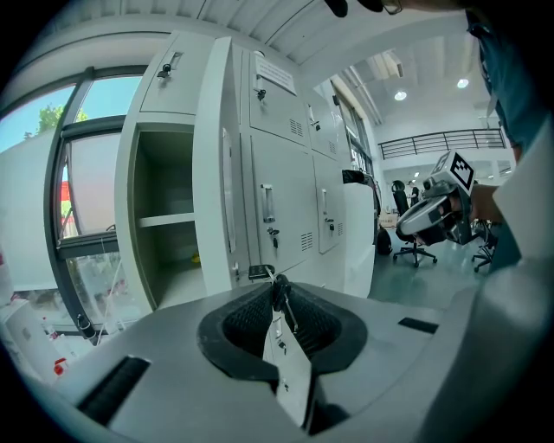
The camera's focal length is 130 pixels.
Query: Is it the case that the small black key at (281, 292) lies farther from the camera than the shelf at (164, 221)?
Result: No.
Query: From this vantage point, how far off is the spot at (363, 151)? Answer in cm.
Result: 352.6 cm.
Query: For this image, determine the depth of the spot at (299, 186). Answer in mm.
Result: 466 mm.
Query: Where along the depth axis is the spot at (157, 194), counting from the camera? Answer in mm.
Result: 435 mm.
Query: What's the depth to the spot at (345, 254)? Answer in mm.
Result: 764 mm.
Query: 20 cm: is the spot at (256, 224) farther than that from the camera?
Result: Yes.
